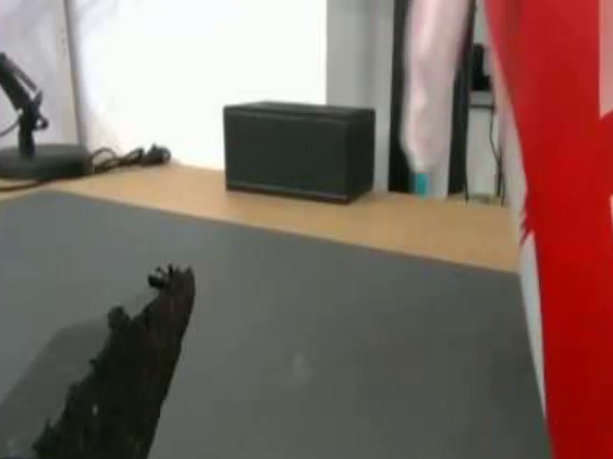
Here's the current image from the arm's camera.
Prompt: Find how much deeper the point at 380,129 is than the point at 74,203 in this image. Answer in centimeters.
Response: 32.6 cm

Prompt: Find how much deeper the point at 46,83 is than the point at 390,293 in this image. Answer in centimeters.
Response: 61.5 cm

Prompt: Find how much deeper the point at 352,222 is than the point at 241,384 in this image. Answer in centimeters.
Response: 33.0 cm

